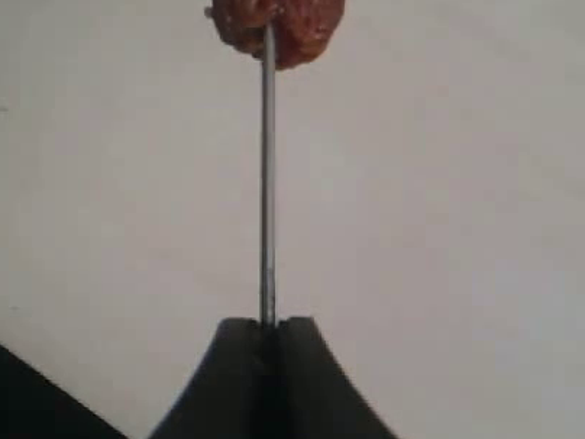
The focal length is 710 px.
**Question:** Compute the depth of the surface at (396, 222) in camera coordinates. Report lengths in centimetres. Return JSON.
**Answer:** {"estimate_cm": 25.8}

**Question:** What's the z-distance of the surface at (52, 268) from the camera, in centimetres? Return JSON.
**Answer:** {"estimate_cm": 29.3}

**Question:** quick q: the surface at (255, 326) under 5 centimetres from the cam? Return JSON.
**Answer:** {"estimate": false}

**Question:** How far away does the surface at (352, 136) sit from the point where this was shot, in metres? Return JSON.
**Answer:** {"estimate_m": 0.258}

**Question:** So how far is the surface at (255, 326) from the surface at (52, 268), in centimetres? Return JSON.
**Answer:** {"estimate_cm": 20.3}

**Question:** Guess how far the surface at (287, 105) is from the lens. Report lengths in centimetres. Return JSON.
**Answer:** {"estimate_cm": 26.1}

